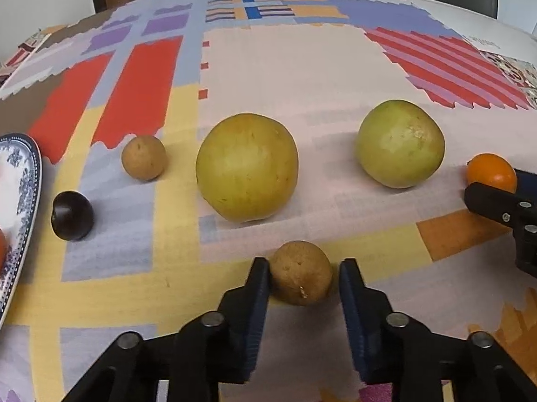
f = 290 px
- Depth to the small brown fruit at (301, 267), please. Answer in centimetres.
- 10.8 centimetres
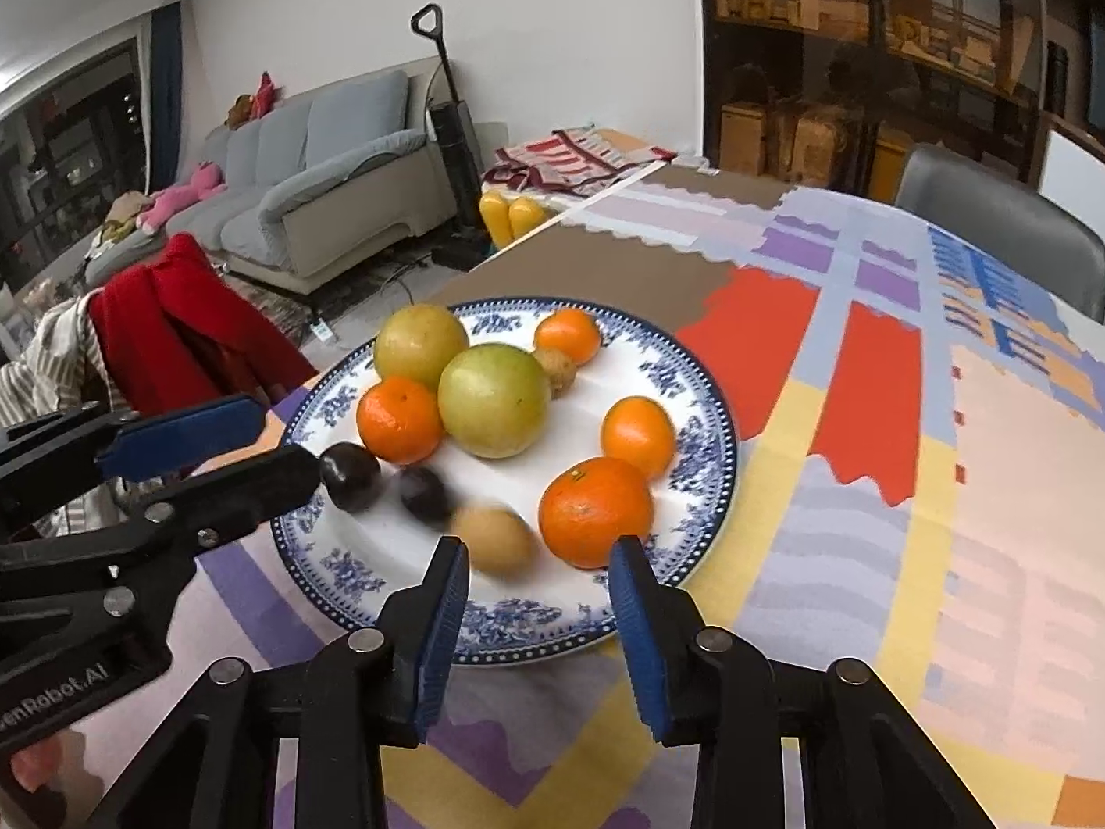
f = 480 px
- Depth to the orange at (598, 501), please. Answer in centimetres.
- 15.7 centimetres
